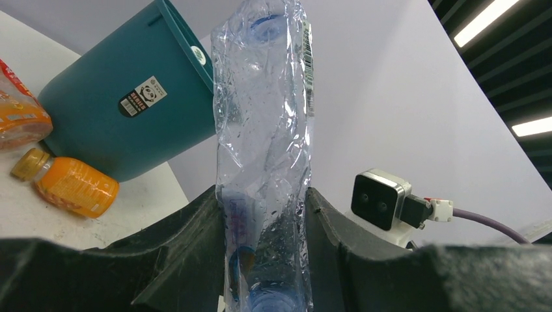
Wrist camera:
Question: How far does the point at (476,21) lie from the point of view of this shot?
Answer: ~250.1 cm

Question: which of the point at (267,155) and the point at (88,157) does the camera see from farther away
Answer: The point at (88,157)

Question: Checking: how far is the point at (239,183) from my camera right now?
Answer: ~12.4 cm

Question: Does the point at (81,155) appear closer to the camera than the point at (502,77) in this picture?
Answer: Yes

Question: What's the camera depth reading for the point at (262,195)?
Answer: ~12.3 cm

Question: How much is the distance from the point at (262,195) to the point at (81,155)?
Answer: ~40.5 cm

